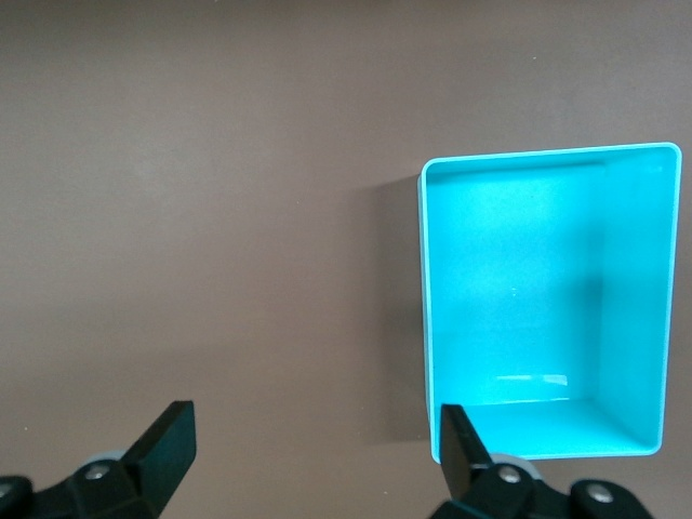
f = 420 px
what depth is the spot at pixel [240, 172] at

I'd say 497 mm.

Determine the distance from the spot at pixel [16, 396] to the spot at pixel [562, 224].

It's about 735 mm.

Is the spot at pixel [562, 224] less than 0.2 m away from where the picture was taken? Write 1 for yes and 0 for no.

0

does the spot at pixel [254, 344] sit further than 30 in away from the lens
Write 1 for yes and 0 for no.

0

